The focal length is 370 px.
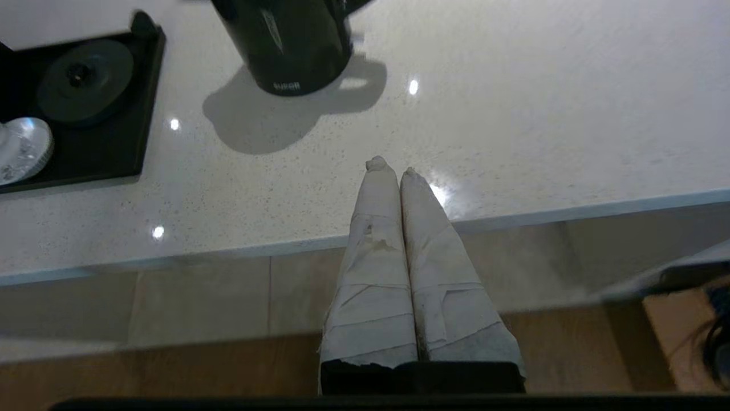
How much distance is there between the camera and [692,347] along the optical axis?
86.6cm

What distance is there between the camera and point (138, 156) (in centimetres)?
42.2

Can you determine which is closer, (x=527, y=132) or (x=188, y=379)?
(x=527, y=132)

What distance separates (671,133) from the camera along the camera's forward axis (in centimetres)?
36.1

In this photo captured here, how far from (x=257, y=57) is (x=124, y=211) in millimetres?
225

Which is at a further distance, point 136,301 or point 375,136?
point 136,301

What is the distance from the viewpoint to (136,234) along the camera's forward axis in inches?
15.43

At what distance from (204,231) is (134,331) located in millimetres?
1097

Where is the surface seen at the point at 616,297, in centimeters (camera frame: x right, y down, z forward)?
(75.7, 27.3, 109.8)

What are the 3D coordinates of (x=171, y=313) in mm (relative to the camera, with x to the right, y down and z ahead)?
(-657, 354, 1220)

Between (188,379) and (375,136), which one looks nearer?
(375,136)

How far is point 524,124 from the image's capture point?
0.387 meters

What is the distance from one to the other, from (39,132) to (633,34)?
716mm

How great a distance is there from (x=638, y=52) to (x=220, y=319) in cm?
124.2

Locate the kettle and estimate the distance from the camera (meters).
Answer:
(285, 46), 0.383 meters

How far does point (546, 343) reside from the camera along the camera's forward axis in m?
1.087

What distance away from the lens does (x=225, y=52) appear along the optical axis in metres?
0.479

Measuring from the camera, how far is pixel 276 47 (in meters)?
0.383
